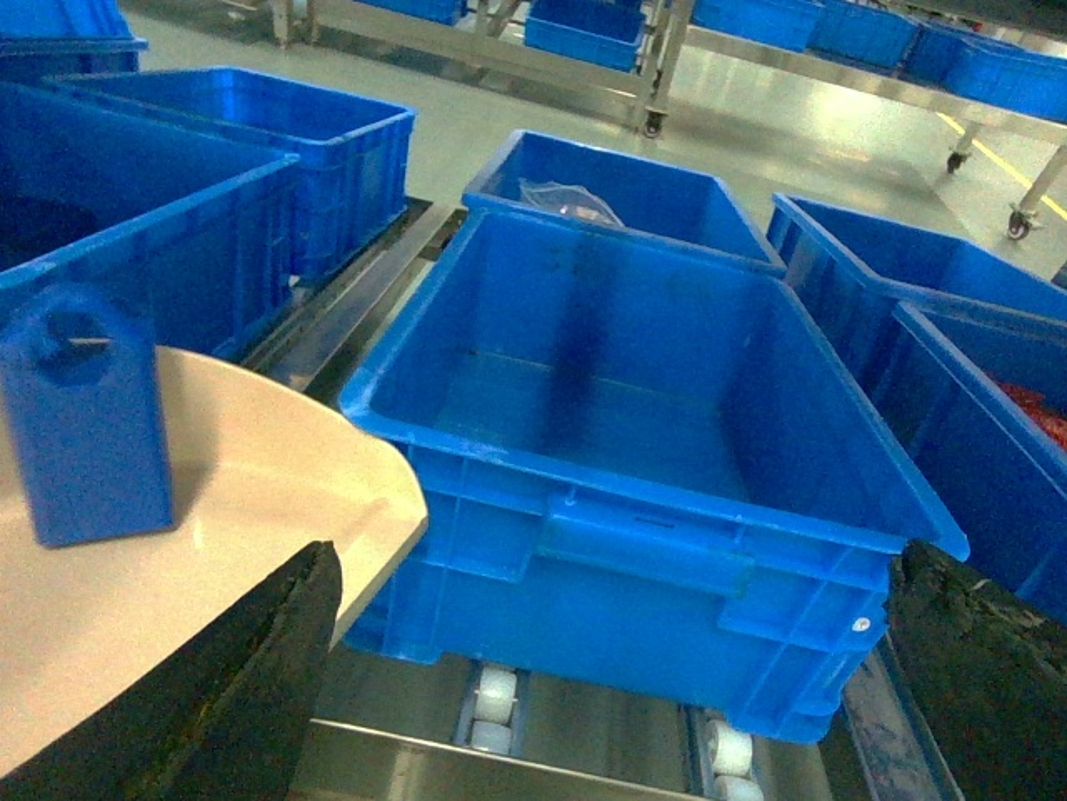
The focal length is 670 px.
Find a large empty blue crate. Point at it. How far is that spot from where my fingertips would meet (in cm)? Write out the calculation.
Where the fingertips would meet: pixel (604, 567), depth ≈ 10.1 cm
Large empty blue crate: pixel (651, 418), depth ≈ 70.3 cm
Ahead = object depth - fingertip depth = 70.3 - 10.1 = 60.2 cm
Right of the fingertips ≈ 10.3 cm
Down from the fingertips ≈ -2.1 cm
Distance = √(ahead² + right² + down²) = √(60.2² + 10.3² + (-2.1)²) = 61.1 cm
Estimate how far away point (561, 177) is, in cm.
102.7
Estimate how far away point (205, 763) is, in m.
0.07
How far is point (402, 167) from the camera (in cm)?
101.8
